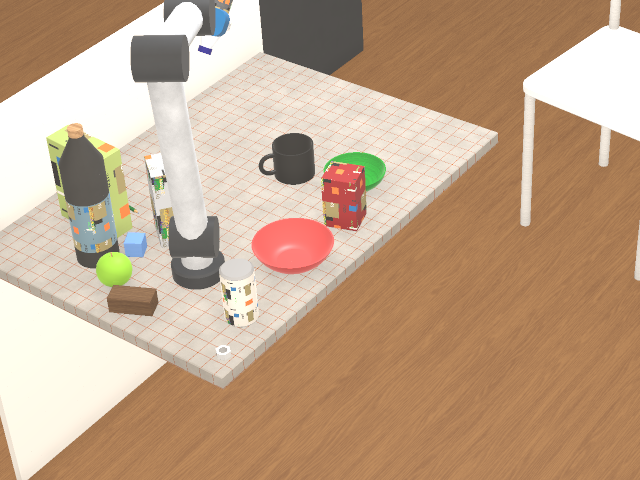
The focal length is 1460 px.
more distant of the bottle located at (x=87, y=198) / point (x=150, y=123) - point (x=150, y=123)
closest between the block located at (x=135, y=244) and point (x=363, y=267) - the block located at (x=135, y=244)
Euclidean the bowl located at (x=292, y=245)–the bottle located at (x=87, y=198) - 0.4 meters
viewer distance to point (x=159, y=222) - 3.0 meters
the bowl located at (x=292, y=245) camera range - 3.0 meters
